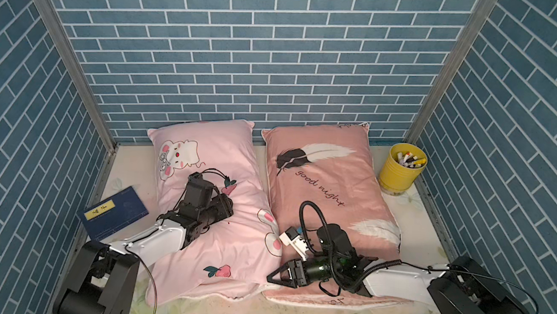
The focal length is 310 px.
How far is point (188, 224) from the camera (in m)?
0.672
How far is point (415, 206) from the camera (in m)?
1.062
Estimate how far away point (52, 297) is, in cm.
90.2
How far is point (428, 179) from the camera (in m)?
1.156
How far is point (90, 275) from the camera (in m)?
0.506
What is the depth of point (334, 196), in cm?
96.7
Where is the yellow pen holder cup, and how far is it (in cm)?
(402, 165), 99.4 cm
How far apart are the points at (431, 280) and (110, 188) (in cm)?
98.9
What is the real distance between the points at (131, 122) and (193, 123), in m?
0.253
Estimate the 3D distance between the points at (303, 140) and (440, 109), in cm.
47.5
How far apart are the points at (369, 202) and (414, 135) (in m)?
0.433
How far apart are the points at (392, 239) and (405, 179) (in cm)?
22.1
